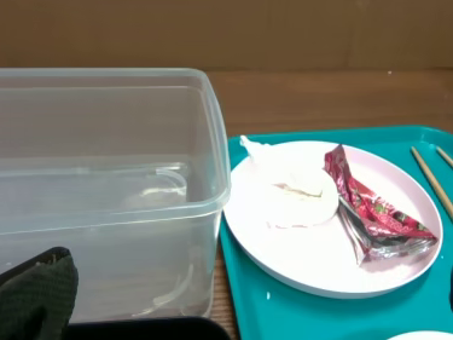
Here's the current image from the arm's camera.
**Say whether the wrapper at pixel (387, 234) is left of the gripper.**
No

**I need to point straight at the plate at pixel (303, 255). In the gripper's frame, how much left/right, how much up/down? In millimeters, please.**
right: 30, then down: 150

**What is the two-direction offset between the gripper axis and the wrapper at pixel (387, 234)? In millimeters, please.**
right: 95, then down: 133

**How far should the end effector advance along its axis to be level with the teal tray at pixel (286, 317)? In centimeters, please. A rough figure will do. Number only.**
11

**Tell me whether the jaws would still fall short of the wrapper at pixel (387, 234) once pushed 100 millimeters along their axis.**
Yes

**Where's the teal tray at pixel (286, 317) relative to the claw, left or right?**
right

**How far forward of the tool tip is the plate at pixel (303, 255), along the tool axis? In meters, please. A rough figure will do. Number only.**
0.16

